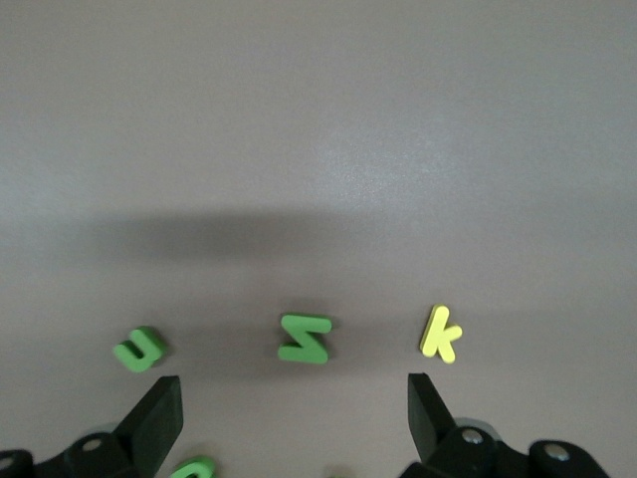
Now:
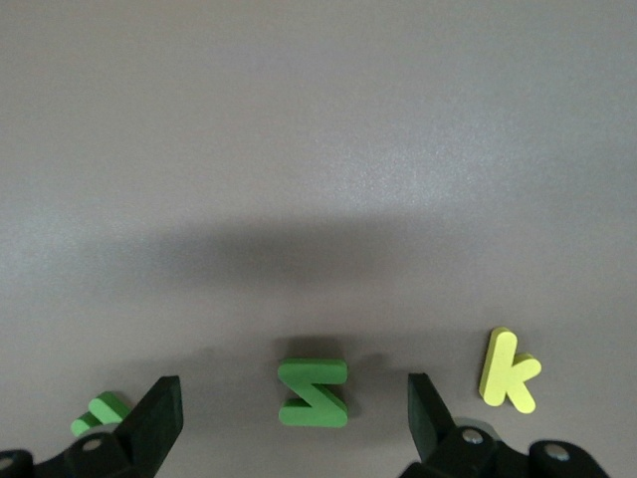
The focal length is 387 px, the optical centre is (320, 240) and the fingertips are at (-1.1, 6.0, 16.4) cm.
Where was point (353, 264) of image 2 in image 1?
[341, 248]
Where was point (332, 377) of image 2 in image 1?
[320, 328]
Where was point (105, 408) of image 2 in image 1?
[143, 337]
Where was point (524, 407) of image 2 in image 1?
[447, 359]
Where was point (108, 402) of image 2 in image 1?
[146, 333]
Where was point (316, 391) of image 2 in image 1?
[307, 336]
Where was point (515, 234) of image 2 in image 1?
[457, 241]
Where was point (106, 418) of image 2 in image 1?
[143, 345]
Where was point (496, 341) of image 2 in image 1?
[435, 312]
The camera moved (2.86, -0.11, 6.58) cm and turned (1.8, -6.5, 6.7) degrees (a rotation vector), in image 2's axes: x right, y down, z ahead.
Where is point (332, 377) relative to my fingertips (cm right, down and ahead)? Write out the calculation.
Match in image 1: (320, 328)
Lens distortion: small
Corrected for the turn = (320, 328) rotated by (-1.8, 6.5, -6.7) degrees = (375, 338)
Shift in x = 375 - 332 = 43 px
Pixels from centre = 375 - 320 = 55 px
Depth = (focal length × move right - pixels from centre × move ahead) / shift = (387 × 2.86 - 55 × 6.58) / 43 = (1106.82 - 361.9) / 43 = 744.92 / 43 = 17.3 cm
Right of the camera = (x - centre x) × depth / focal length = (332 - 320) × 17.3 / 387 = 0.5 cm
Down from the camera = (y - centre y) × depth / focal length = (377 - 240) × 17.3 / 387 = 6.1 cm
From the fingertips = (right, down, depth) - fingertips = (0.5, 6.1, 17.3) - (-1.1, 6.0, 16.4) = (1.6, 0.1, 0.9) cm
If I closed now, would that point be between the fingertips? maybe
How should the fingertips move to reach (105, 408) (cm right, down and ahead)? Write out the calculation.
Match in image 1: (143, 337)
Lens distortion: small
Corrected for the turn = (143, 337) rotated by (-1.8, 6.5, -6.7) degrees = (205, 363)
Shift in x = 205 - 105 = 100 px
Pixels from centre = 205 - 320 = -115 px
Depth = (focal length × move right - pixels from centre × move ahead) / shift = (387 × 2.86 - (-115) × 6.58) / 100 = (1106.82 - (-756.7)) / 100 = 1863.52 / 100 = 18.6 cm
Right of the camera ≈ -10.5 cm
Down from the camera ≈ 8.2 cm
From the fingertips = (right, down, depth) - fingertips = (-10.5, 8.2, 18.6) - (-1.1, 6.0, 16.4) = (-9.4, 2.2, 2.2) cm
If I closed now, would that point be between the fingertips? no
